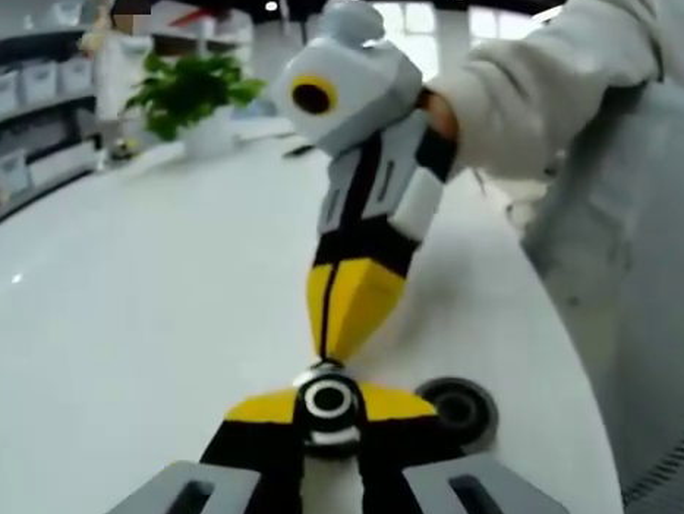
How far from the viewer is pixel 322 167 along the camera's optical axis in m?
0.523

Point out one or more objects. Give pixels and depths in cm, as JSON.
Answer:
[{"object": "wheel", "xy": [330, 399], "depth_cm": 12.0}]

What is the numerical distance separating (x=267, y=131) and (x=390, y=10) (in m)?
4.535

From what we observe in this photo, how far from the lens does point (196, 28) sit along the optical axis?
8.184 ft

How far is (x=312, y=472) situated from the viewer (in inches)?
4.22

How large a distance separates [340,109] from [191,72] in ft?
2.141

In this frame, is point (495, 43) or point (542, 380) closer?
point (542, 380)

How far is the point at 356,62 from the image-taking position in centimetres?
13.5

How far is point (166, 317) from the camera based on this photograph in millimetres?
195

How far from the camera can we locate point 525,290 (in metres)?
0.204

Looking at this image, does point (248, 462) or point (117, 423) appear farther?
point (117, 423)

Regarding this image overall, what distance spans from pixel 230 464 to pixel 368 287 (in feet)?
0.296

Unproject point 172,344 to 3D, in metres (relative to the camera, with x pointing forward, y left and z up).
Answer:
(0.171, 0.107, -0.057)

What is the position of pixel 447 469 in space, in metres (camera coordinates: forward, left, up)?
(0.057, -0.025, -0.049)

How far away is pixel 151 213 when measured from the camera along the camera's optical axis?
0.386 m

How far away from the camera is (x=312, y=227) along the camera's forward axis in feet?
1.020

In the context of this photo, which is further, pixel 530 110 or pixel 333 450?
pixel 530 110

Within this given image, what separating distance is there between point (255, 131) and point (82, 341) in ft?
3.604
